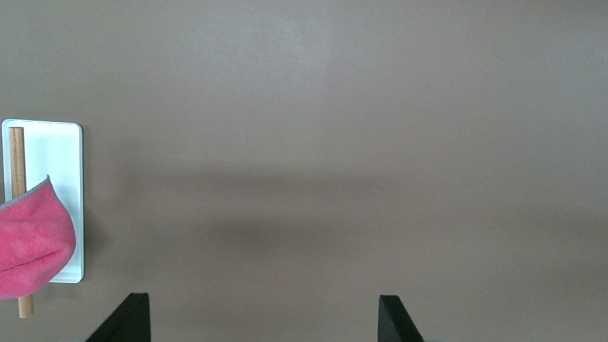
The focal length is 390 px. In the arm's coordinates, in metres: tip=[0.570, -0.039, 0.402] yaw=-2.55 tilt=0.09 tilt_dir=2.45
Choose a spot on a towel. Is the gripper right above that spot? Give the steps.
Towel: pixel (22, 241)
Spot straight below the gripper: (276, 149)
Gap right in the picture: about -0.293 m
Gap up in the picture: about -0.080 m
Picture right, in the arm's axes = (cos(yaw), sin(yaw)) = (cos(-2.55), sin(-2.55)) = (-0.830, -0.558)
Picture up, in the arm's axes = (-sin(yaw), cos(yaw)) = (0.558, -0.830)
Move = gap right * picture right + gap up * picture up = -0.293 * (-0.830, -0.558) + (-0.080) * (0.558, -0.830) = (0.199, 0.230) m
Target = tip + move = (0.570, -0.039) + (0.199, 0.230) = (0.769, 0.191) m
Distance to move = sqrt(0.199^2 + 0.230^2) = 0.304 m
Lined up (within 0.02 m)? 0.304 >= 0.02, so no
